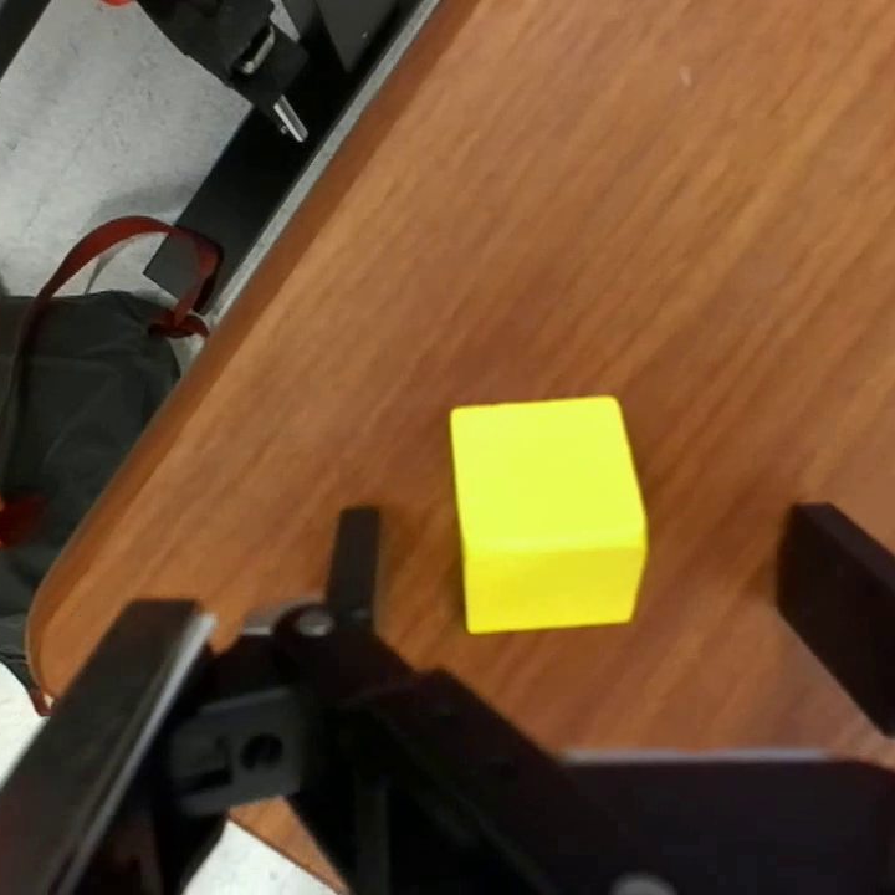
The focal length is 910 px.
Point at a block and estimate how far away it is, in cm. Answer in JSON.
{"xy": [546, 476], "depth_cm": 15.0}
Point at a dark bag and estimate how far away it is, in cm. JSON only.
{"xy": [16, 387], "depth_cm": 71.0}
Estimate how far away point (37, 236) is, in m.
0.80
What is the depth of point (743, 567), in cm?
16.7
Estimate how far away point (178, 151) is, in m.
0.78
